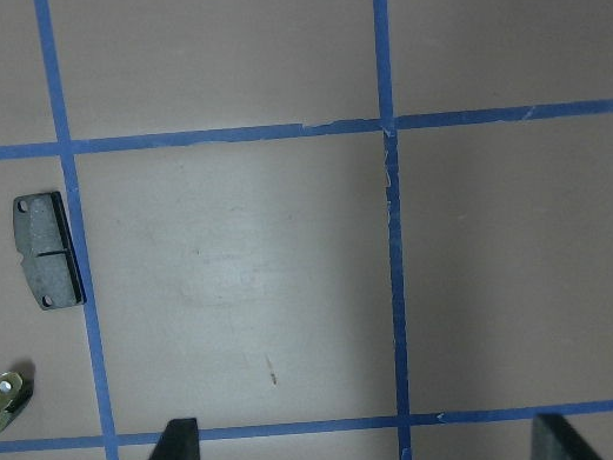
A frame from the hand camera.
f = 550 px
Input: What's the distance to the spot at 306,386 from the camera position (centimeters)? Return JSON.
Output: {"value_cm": 44.0}
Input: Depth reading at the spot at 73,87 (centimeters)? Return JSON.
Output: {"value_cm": 40.1}
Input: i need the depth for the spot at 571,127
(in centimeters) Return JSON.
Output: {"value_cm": 39.8}
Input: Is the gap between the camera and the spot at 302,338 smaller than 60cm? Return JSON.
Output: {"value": true}
